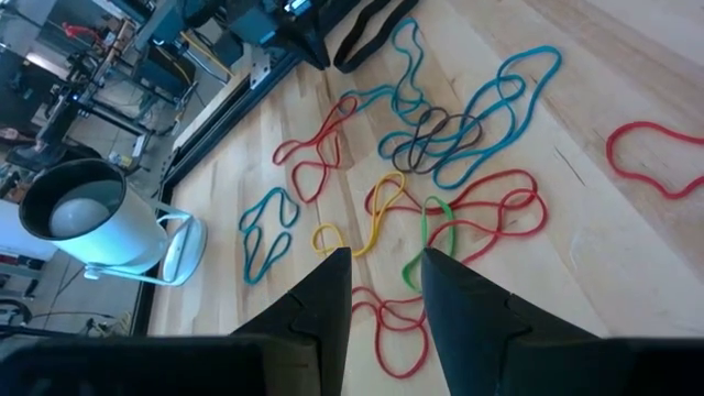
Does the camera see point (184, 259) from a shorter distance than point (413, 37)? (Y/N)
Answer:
N
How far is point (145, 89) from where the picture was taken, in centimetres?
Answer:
About 378.0 cm
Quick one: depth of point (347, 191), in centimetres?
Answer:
About 35.8 cm
